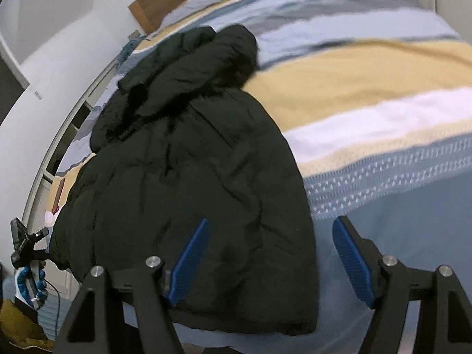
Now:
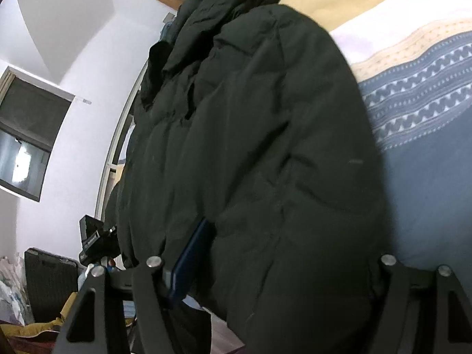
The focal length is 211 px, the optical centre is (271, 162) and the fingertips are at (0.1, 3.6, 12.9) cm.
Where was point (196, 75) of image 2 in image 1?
[172, 136]
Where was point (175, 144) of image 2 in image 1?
[154, 192]
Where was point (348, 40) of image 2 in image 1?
[297, 145]
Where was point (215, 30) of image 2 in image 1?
[192, 94]
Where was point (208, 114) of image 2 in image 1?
[191, 181]
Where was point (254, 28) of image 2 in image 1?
[235, 123]
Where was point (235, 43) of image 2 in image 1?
[216, 126]
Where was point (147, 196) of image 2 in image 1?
[123, 225]
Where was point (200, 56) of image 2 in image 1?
[172, 112]
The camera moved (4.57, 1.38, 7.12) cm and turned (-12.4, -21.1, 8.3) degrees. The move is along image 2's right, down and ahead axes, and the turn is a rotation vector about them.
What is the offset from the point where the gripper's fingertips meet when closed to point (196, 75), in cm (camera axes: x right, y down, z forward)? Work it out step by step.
In image 1: (172, 136)
Lens distortion: large, but it has little effect on this depth
With the camera's turn undone = (172, 136) rotated by (12.4, 21.1, -8.3) degrees = (248, 101)
Shift in x = 248 - 196 = 52 px
Pixels from centre = 248 - 271 = -23 px
Depth = (focal length × move right - pixels from centre × move ahead) / shift = (211 × 4.57 - (-23) × 7.12) / 52 = (964.27 - (-163.76)) / 52 = 1128.03 / 52 = 21.7 cm
Right of the camera ≈ -8.6 cm
Down from the camera ≈ -10.0 cm
Offset = (right, down, depth) - fingertips = (-8.6, -10.0, 21.7) - (0.1, 3.6, 12.9) = (-8.7, -13.6, 8.8) cm
Between the fingers? no
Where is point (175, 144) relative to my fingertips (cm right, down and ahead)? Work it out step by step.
In image 1: (154, 192)
Lens distortion: too large to triangulate
Depth by eye ≈ 17.8 cm
Right of the camera ≈ -8.8 cm
Down from the camera ≈ -1.6 cm
Offset = (right, down, depth) - fingertips = (-8.8, -1.6, 17.8) - (0.1, 3.6, 12.9) = (-8.9, -5.2, 4.9) cm
Between the fingers? no
